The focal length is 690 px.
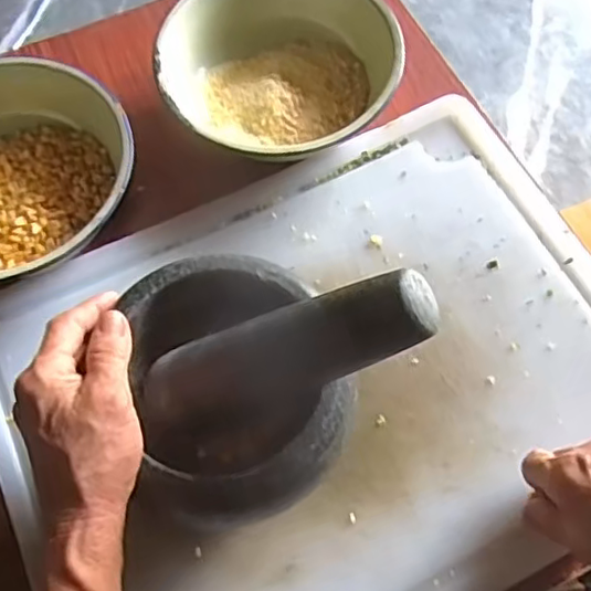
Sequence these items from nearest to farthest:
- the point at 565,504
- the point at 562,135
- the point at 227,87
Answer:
1. the point at 565,504
2. the point at 227,87
3. the point at 562,135

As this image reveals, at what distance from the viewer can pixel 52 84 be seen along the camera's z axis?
0.516 metres

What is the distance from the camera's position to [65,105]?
20.98 inches

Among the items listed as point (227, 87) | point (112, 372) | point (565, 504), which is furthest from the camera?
point (227, 87)

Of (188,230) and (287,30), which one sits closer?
(188,230)

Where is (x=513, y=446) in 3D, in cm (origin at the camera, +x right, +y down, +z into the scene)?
(14.3, 9.9, 45.5)

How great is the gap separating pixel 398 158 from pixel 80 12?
0.920 m

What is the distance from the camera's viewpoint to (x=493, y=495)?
1.450ft

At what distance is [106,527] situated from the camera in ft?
1.046

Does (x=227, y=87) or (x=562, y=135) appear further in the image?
(x=562, y=135)

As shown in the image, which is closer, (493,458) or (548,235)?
(493,458)

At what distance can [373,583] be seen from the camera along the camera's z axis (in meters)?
0.424

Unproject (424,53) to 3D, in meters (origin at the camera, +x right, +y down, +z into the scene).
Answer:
(0.114, -0.213, 0.599)

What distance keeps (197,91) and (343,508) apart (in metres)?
0.343

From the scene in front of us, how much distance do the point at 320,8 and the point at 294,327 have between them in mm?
352

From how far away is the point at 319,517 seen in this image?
0.437 meters

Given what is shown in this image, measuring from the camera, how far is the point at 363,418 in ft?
1.516

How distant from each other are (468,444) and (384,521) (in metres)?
0.075

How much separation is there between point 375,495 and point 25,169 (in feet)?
1.197

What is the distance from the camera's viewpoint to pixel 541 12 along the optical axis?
4.138 ft

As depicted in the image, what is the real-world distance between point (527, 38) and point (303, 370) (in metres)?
1.122

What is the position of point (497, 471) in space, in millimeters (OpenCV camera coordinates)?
(131, 113, 448)

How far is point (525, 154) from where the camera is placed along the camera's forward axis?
115.3 centimetres
